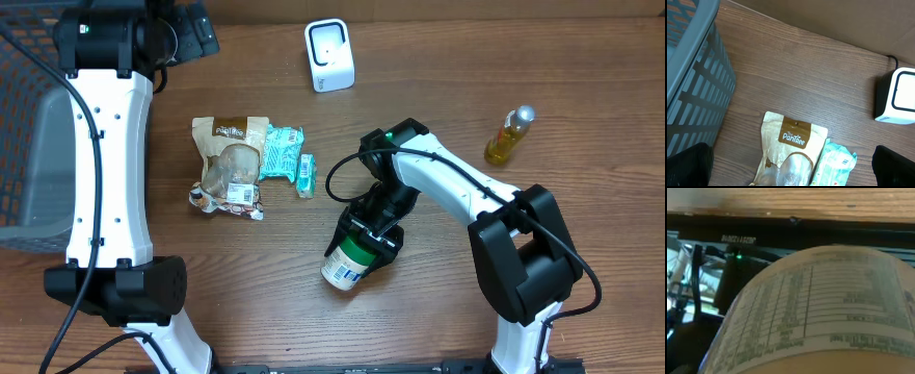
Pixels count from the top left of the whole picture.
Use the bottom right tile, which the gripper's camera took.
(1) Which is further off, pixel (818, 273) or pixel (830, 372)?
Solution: The more distant is pixel (818, 273).
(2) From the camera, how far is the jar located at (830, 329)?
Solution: Roughly 7.4cm.
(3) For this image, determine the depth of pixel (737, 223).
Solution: About 38.6cm from the camera.
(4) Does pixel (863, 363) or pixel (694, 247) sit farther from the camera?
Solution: Pixel (694, 247) is deeper.
